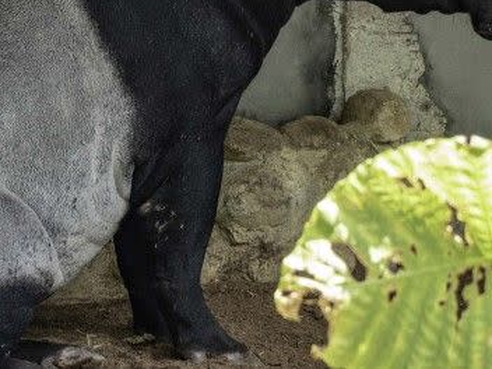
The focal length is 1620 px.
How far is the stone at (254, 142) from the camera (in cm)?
569.5
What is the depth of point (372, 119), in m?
5.949
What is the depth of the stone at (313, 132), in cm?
580.1
